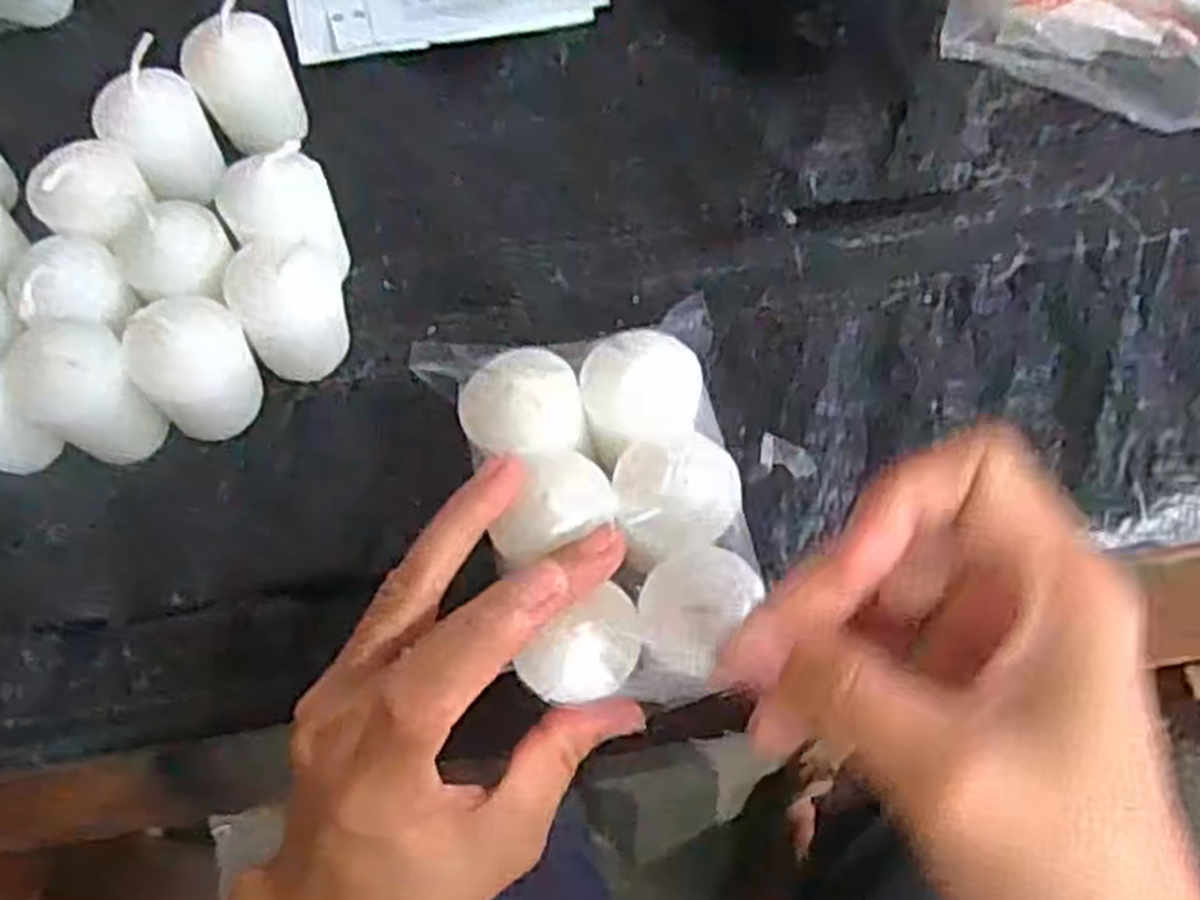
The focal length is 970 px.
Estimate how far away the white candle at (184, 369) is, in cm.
33.5
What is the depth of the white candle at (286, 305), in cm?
33.9
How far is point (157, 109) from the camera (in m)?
0.346
